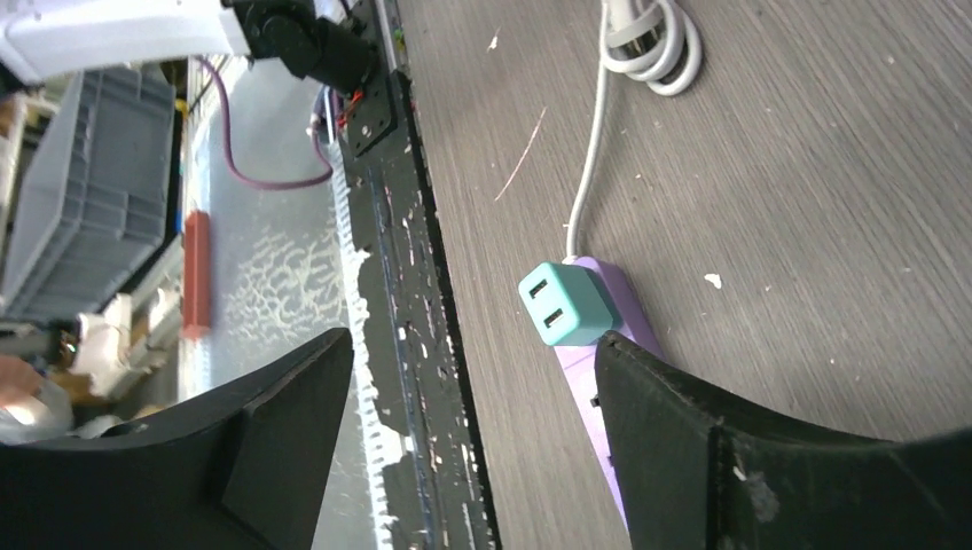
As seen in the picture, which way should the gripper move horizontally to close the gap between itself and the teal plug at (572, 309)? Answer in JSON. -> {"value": "right"}
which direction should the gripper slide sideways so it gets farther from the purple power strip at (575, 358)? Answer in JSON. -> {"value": "left"}
